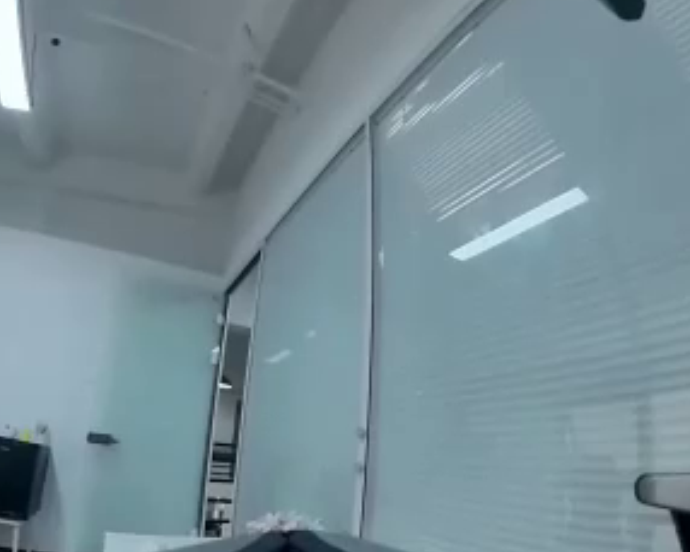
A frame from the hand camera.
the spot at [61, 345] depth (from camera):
85.2in
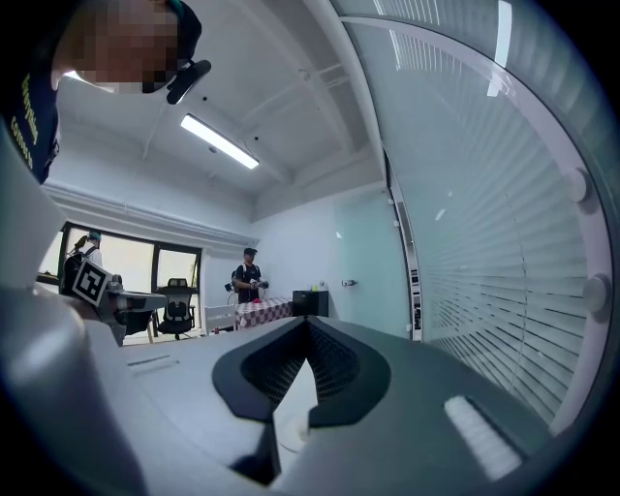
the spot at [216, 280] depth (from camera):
107.3in
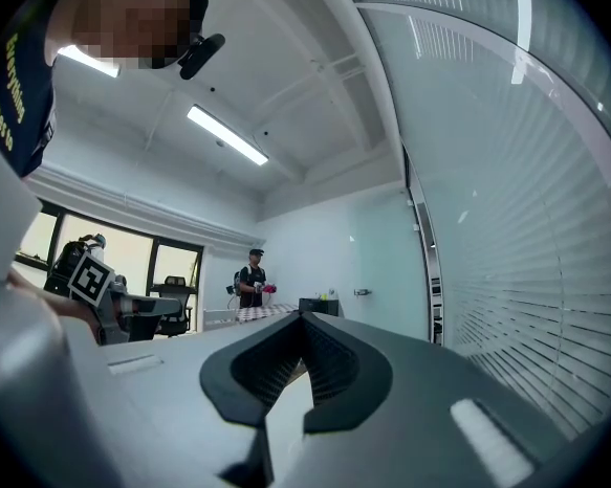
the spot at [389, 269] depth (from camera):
73.2in
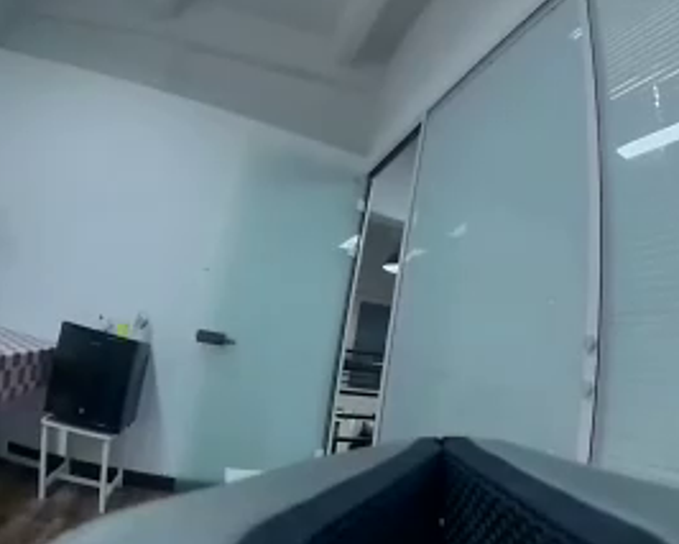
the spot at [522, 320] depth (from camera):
36.9in
